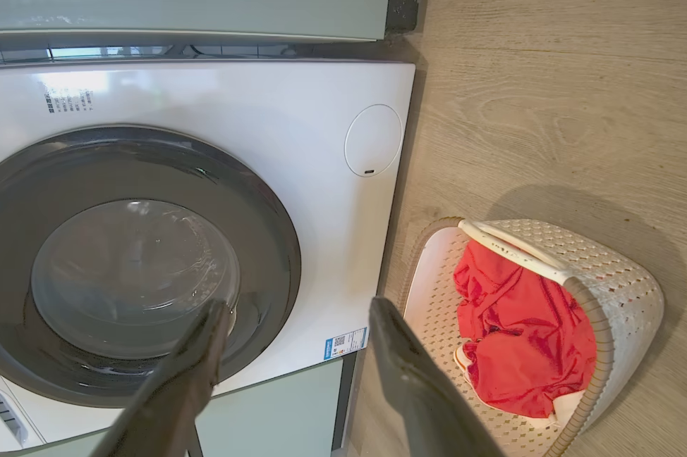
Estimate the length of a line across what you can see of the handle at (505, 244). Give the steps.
Physical span ≈ 10.7 cm
Edges: (459, 222), (571, 276)
Apparent span = √((571 - 459)² + (276 - 222)²) = 124 px
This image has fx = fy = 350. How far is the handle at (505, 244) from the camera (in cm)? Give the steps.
Distance = focal length · physical span / apparent span = 350 · 10.7 / 124 = 30.2 cm
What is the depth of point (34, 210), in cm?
41.6
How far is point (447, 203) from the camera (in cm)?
57.3
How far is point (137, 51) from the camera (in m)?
0.425
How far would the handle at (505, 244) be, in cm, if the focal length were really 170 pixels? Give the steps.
Distance = focal length · physical span / apparent span = 170 · 10.7 / 124 = 14.7 cm
